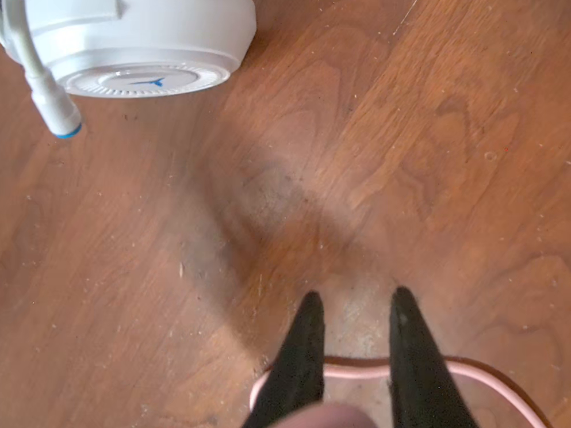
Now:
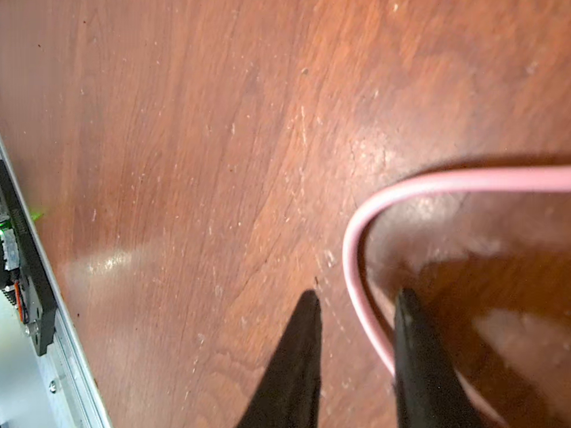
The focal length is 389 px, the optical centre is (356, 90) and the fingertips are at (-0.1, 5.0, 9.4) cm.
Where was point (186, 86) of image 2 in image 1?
[169, 235]
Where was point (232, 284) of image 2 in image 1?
[185, 370]
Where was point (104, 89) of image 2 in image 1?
[64, 206]
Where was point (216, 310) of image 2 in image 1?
[165, 387]
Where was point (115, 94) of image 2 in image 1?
[79, 214]
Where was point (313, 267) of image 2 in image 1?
[254, 364]
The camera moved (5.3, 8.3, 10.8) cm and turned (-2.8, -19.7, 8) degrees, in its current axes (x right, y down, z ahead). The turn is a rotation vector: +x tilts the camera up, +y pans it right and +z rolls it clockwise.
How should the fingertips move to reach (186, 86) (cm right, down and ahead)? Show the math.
In image 1: (169, 235)
Lens distortion: small
Without the rotation = (169, 235) rotated by (2.8, 19.7, -8) degrees = (334, 215)
Parallax in x = 334 - 186 = 148 px
Pixels from centre = 334 - 356 = -22 px
Depth = (focal length * move right - pixels from centre * move ahead) / parallax = (389 * 5.3 - (-22) * 10.8) / 148 = (2061.7 - (-237.6)) / 148 = 2299.3 / 148 = 15.5 cm
Right of the camera = (x - centre x) * depth / focal length = (186 - 356) * 15.5 / 389 = -6.8 cm
Down from the camera = (y - centre y) * depth / focal length = (86 - 90) * 15.5 / 389 = -0.2 cm
Offset = (right, down, depth) - fingertips = (-6.8, -0.2, 15.5) - (-0.1, 5.0, 9.4) = (-6.7, -5.2, 6.1) cm
Between the fingers? no
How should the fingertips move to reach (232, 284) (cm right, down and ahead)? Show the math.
In image 1: (185, 370)
Lens distortion: small
Without the rotation = (185, 370) rotated by (2.8, 19.7, -8) degrees = (365, 335)
Parallax in x = 365 - 232 = 133 px
Pixels from centre = 365 - 356 = 9 px
Depth = (focal length * move right - pixels from centre * move ahead) / parallax = (389 * 5.3 - 9 * 10.8) / 133 = (2061.7 - 97.2) / 133 = 1964.5 / 133 = 14.8 cm
Right of the camera ~ -4.7 cm
Down from the camera ~ 6.9 cm
Offset = (right, down, depth) - fingertips = (-4.7, 6.9, 14.8) - (-0.1, 5.0, 9.4) = (-4.6, 1.9, 5.4) cm
Between the fingers? no
